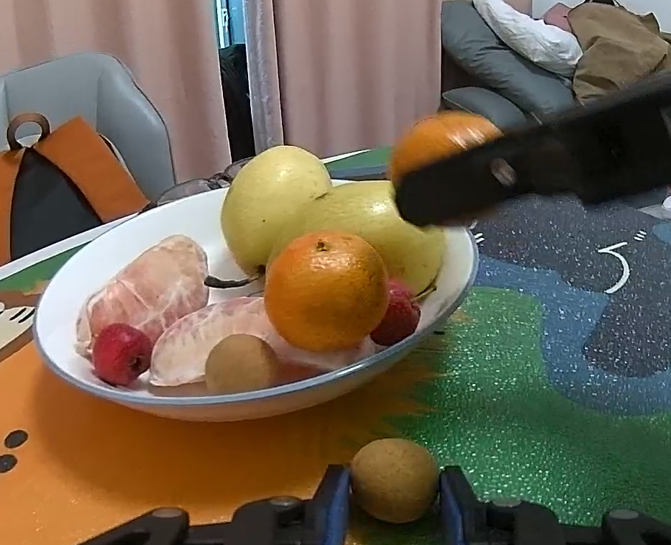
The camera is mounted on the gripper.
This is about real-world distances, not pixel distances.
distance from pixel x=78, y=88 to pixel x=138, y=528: 0.780 m.
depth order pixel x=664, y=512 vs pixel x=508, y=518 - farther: Pixel x=664, y=512.
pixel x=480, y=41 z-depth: 1.953 m.
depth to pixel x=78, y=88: 0.701 m.
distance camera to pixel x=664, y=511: 0.138 m.
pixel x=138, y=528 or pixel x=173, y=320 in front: Pixel x=138, y=528.
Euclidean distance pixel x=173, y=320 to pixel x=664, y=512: 0.211 m.
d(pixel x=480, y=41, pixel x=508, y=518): 2.167 m.
